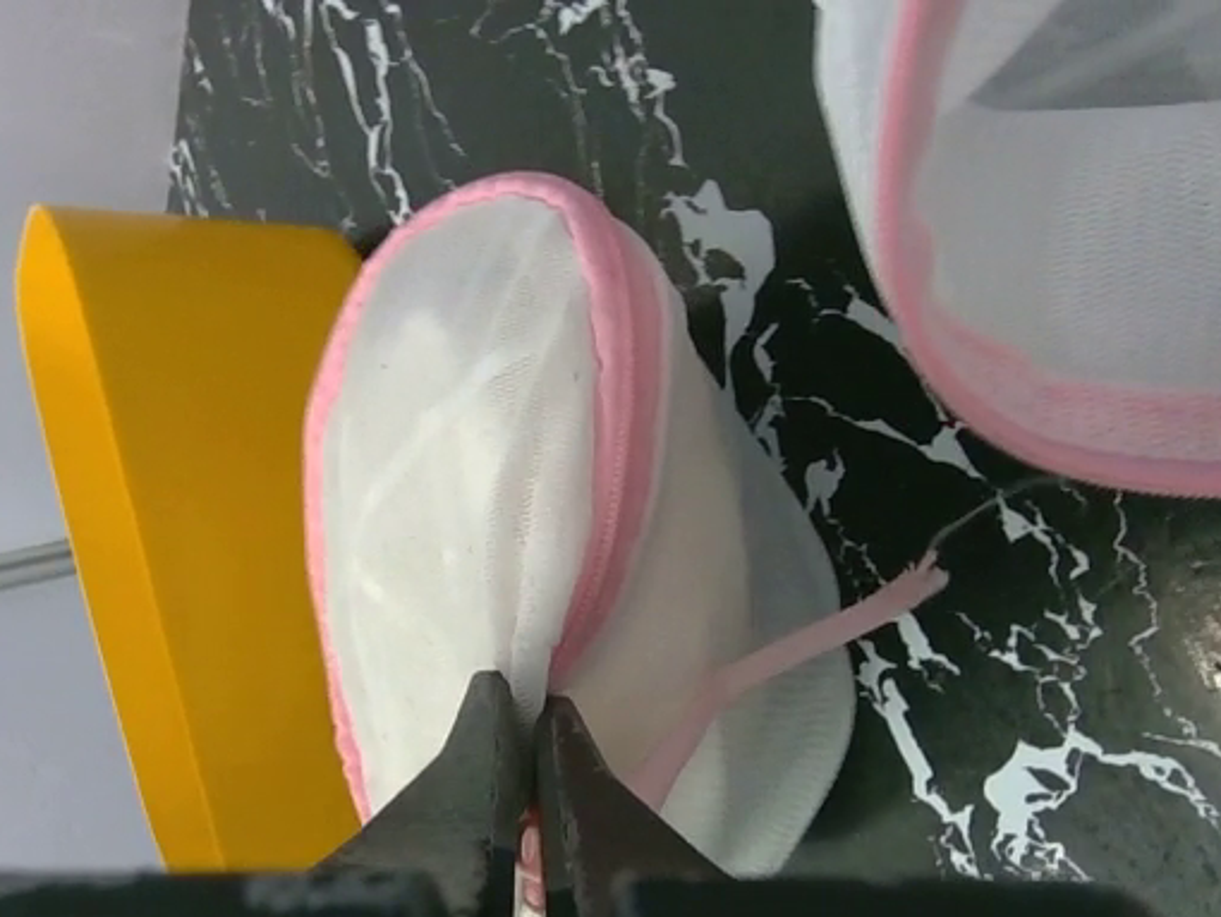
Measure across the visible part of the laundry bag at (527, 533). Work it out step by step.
Physical size ~ 14.4 cm
Opposite edges: (306, 413), (851, 709)
Size in the image = sqrt((851 - 306)**2 + (709 - 413)**2) = 620 px
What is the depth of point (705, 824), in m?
0.19
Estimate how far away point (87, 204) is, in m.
0.60
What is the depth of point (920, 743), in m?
0.21
